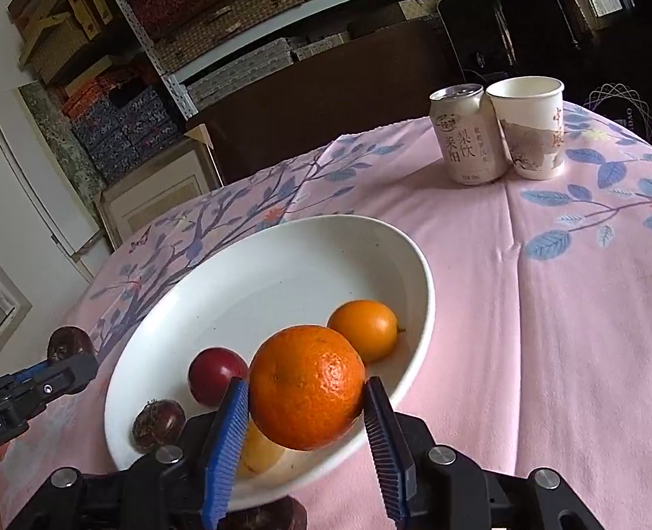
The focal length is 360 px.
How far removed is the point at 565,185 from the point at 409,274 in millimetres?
178

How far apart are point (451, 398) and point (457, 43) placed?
3.281 feet

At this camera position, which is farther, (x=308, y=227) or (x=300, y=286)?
(x=308, y=227)

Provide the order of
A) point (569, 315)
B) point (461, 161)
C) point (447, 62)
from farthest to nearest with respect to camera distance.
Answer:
point (447, 62) → point (461, 161) → point (569, 315)

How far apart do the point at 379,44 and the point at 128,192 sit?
3.581ft

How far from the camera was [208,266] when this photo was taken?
33.7 centimetres

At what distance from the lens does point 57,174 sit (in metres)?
1.220

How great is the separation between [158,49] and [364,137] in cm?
96.9

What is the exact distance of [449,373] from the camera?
0.185 metres

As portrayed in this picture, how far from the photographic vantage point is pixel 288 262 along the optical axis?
0.323 metres

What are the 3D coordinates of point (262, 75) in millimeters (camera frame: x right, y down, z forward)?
(-205, -648, 1098)

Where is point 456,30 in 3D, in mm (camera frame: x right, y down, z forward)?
(367, -660, 808)

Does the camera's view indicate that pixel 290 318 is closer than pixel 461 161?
Yes

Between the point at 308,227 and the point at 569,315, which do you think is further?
the point at 308,227

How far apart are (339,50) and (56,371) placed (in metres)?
1.102

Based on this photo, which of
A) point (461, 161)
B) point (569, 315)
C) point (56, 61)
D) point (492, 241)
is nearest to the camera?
point (569, 315)

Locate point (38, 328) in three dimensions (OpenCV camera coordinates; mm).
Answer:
(-1106, 221, 1054)

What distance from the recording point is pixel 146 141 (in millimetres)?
1317

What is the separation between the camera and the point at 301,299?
285 mm

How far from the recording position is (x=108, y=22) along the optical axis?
3.275ft

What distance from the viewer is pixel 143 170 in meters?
1.256

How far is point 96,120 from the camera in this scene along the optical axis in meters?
1.270

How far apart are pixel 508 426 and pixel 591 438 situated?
0.144ft
